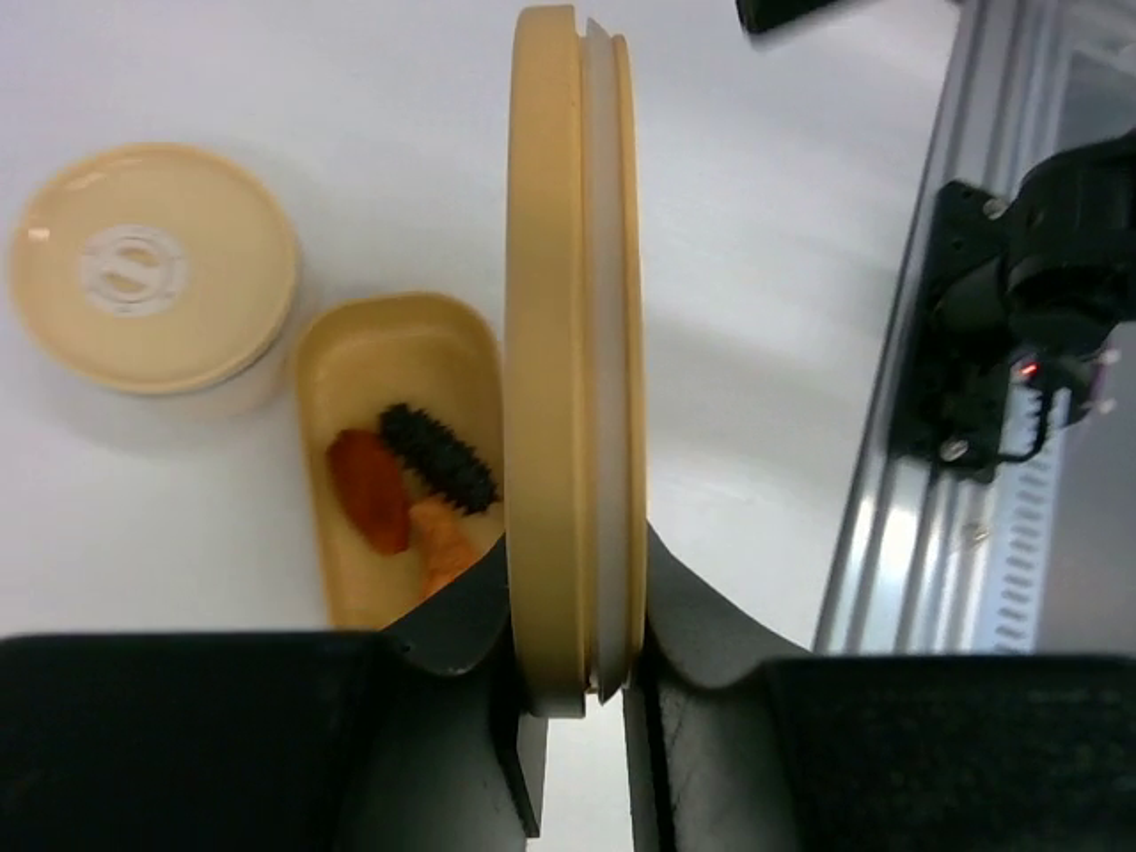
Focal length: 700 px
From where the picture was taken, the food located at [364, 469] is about 34.4 centimeters away.
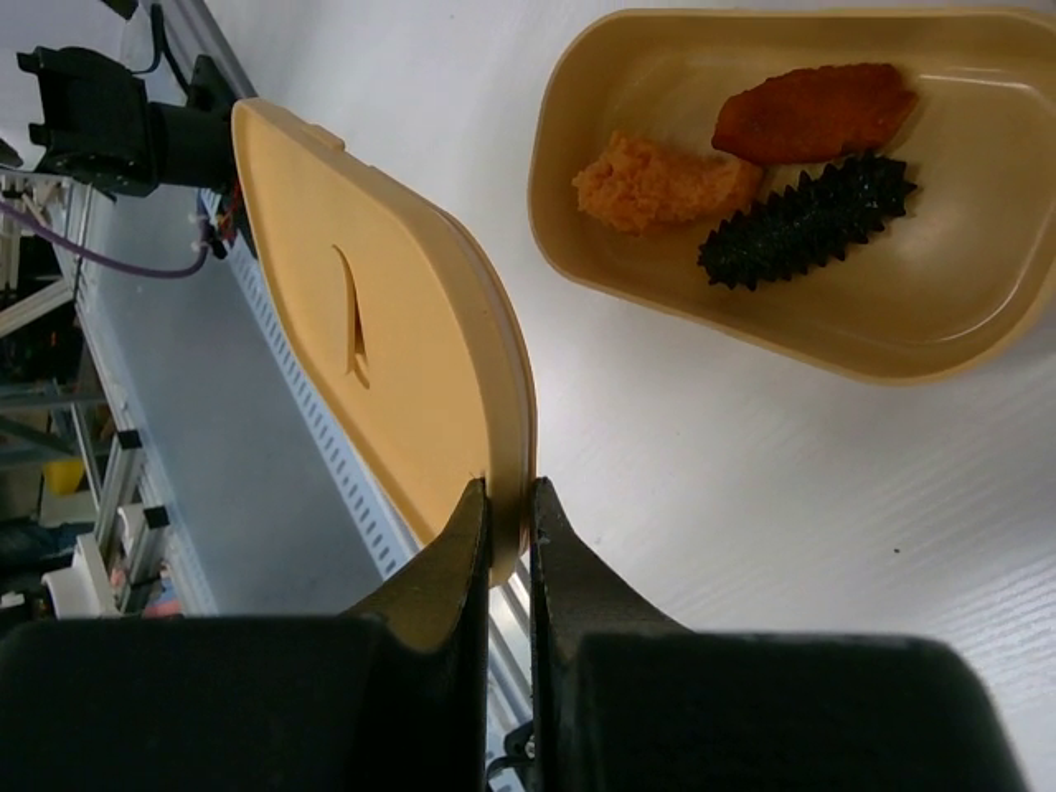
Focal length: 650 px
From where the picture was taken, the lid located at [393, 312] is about 16.0 centimeters away.
